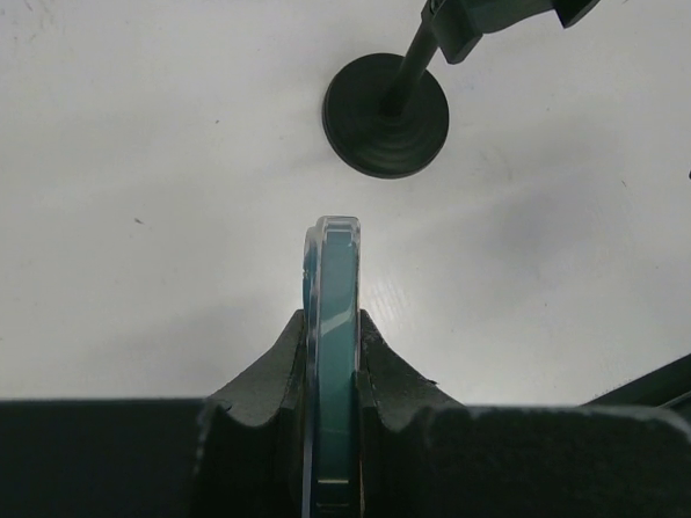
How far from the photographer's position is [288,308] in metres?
0.366

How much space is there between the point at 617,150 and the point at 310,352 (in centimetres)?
45.1

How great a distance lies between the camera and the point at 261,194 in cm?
37.7

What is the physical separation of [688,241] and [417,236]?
0.271 m

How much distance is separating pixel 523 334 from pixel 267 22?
1.166 ft

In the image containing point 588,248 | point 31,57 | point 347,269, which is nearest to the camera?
point 347,269

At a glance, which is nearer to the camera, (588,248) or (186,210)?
(186,210)

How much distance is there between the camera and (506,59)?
17.26 inches

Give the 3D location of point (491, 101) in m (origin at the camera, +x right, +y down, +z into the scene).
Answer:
(0.136, -0.147, 0.428)

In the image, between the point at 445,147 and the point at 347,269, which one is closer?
the point at 347,269

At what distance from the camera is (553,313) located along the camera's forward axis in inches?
15.88

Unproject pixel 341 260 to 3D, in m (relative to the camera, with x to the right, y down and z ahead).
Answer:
(-0.001, 0.000, 0.107)

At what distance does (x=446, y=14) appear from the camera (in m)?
0.200

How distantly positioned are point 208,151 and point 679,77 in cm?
47.5

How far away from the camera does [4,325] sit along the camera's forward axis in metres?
0.329

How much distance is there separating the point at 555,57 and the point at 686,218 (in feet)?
0.662

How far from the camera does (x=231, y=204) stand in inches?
14.64

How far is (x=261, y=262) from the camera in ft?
1.208

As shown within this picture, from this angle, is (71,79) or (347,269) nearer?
(347,269)

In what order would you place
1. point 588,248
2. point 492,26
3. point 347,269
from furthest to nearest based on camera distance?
point 588,248 → point 492,26 → point 347,269

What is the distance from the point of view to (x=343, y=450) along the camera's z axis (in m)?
0.090

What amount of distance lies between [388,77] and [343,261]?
1.092 feet

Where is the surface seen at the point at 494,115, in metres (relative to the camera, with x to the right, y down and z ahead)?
(0.139, -0.134, 0.426)
